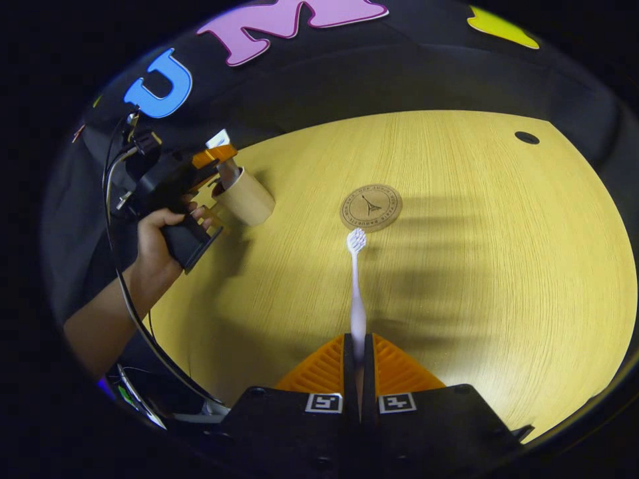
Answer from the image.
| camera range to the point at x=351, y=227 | 30.0 cm |
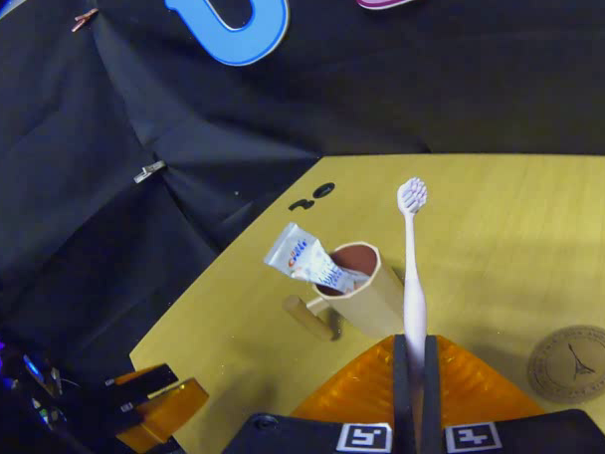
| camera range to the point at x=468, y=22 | 26.9 cm |
